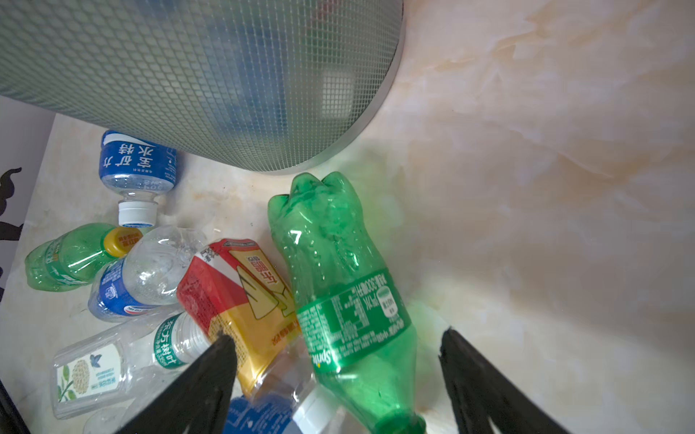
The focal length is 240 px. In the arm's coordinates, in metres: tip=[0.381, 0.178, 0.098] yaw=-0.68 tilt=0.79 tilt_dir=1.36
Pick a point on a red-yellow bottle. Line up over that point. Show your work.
Red-yellow bottle: at (241, 297)
Spot straight below the gripper: (356, 329)
Error right in the picture ≈ -0.081 m
Error up in the picture ≈ 0.011 m
Picture right, in the arm's axes = (cos(yaw), sin(yaw)) = (cos(-0.68), sin(-0.68)) = (0.778, -0.629)
Picture up, in the arm's axes = (-sin(yaw), cos(yaw)) = (0.629, 0.778)
Move = error right · picture right + error up · picture up = -0.081 · (0.778, -0.629) + 0.011 · (0.629, 0.778) = (-0.056, 0.060) m
Goal = tip + move = (0.381, 0.178) + (-0.056, 0.060) = (0.325, 0.238) m
Distance to move = √((-0.056)² + 0.060²) = 0.082 m
Lined up before the move (within 0.02 m)? 0.082 ≥ 0.02, so no
